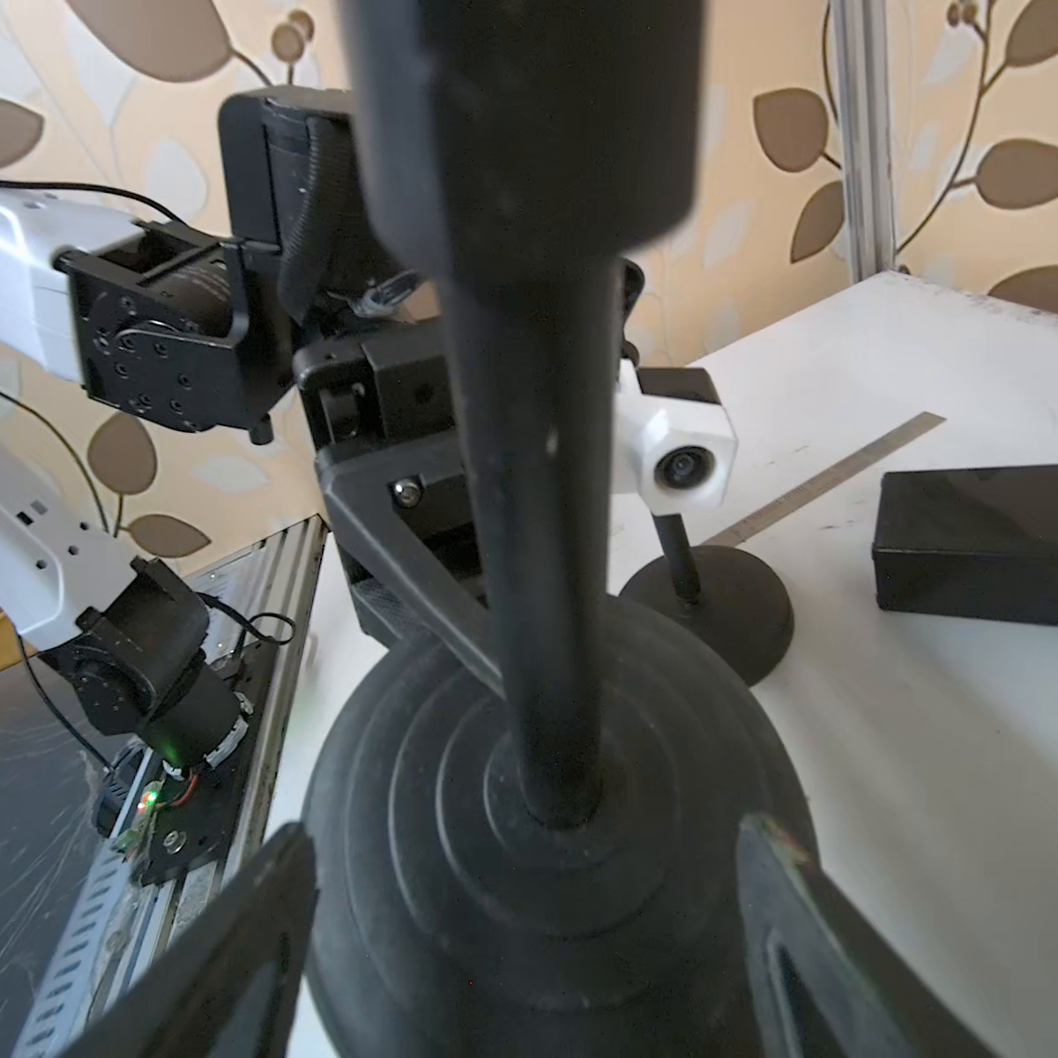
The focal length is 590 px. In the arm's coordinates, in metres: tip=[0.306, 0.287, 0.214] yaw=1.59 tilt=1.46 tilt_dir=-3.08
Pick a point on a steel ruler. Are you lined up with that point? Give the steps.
Steel ruler: pixel (837, 477)
Spot straight below the gripper: (552, 907)
Gap right in the picture ≈ 0.176 m
Gap up in the picture ≈ 0.334 m
Picture right, in the arm's axes = (cos(yaw), sin(yaw)) = (cos(1.59), sin(1.59)) = (-0.019, 1.000)
Picture up, in the arm's axes = (-sin(yaw), cos(yaw)) = (-1.000, -0.019)
Move = gap right × picture right + gap up × picture up = 0.176 × (-0.019, 1.000) + 0.334 × (-1.000, -0.019) = (-0.337, 0.170) m
Target = tip + move = (0.306, 0.287) + (-0.337, 0.170) = (-0.031, 0.457) m
Distance to move = √((-0.337)² + 0.170²) = 0.377 m
Lined up (within 0.02 m)? 0.377 ≥ 0.02, so no
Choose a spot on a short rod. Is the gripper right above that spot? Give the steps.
Short rod: pixel (718, 595)
Spot straight below the gripper: (552, 907)
Gap right in the picture ≈ 0.066 m
Gap up in the picture ≈ 0.241 m
Picture right, in the arm's axes = (cos(yaw), sin(yaw)) = (cos(1.59), sin(1.59)) = (-0.019, 1.000)
Picture up, in the arm's axes = (-sin(yaw), cos(yaw)) = (-1.000, -0.019)
Move = gap right × picture right + gap up × picture up = 0.066 × (-0.019, 1.000) + 0.241 × (-1.000, -0.019) = (-0.242, 0.061) m
Target = tip + move = (0.306, 0.287) + (-0.242, 0.061) = (0.064, 0.348) m
Distance to move = √((-0.242)² + 0.061²) = 0.250 m
Lined up (within 0.02 m)? 0.250 ≥ 0.02, so no
